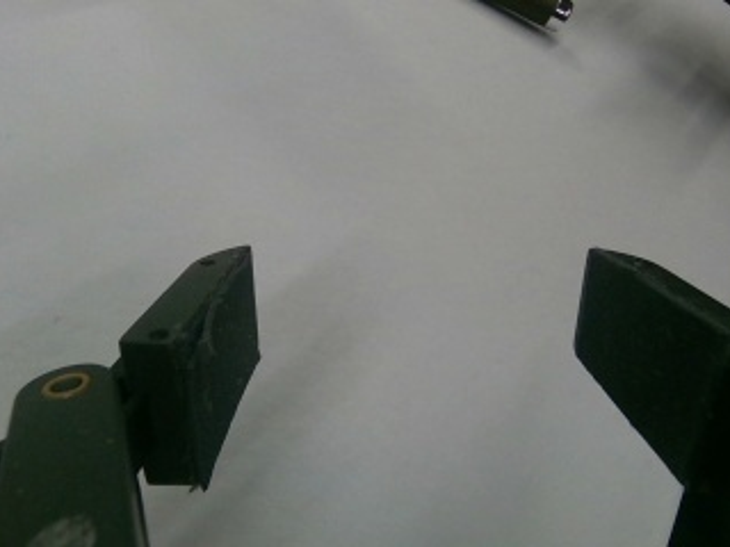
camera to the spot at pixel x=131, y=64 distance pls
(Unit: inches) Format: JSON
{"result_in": 7.4}

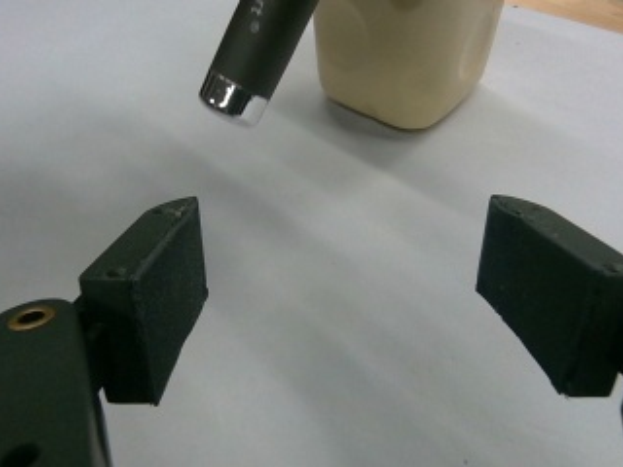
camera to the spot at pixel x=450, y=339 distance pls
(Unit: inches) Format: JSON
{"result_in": 6.5}

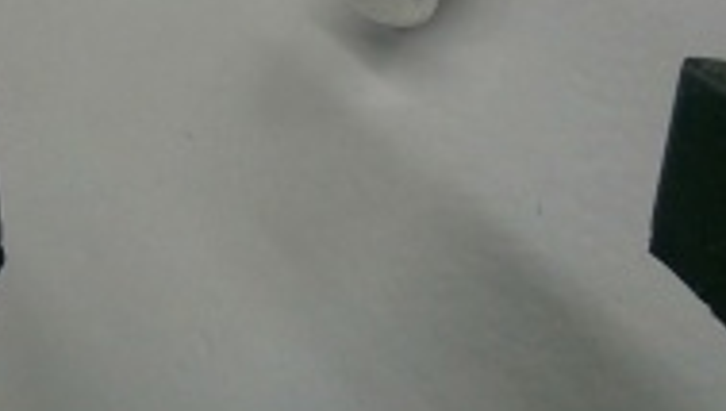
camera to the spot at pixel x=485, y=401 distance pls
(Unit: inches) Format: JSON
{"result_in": 5.1}

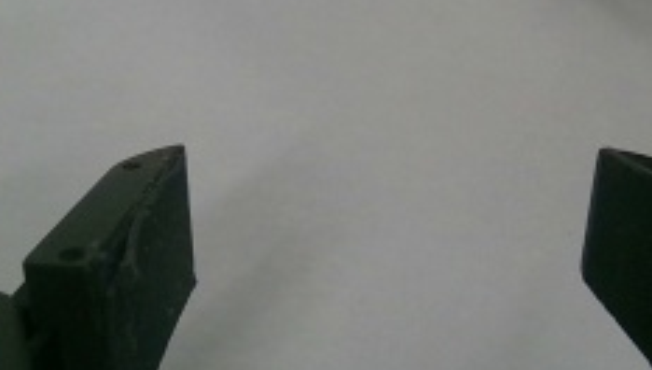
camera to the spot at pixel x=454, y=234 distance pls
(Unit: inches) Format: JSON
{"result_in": 7.2}

